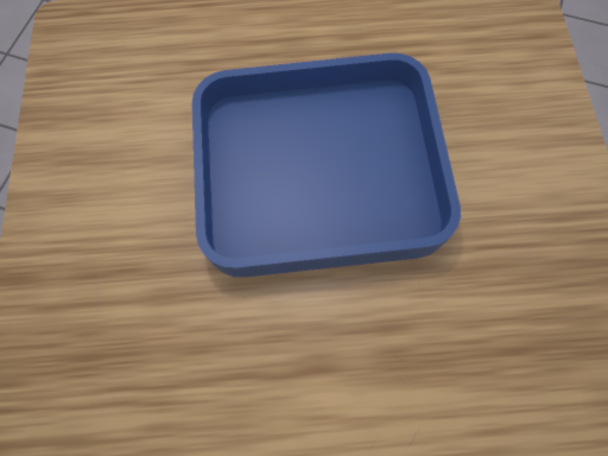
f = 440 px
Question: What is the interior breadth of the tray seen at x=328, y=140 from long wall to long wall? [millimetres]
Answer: 121 millimeters

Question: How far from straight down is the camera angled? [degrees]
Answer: 18 degrees

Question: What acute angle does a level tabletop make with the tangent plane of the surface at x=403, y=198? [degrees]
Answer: 0 degrees

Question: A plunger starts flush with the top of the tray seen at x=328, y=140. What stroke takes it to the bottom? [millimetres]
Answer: 21 millimeters

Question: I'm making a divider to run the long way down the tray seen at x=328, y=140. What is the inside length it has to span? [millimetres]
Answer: 142 millimeters

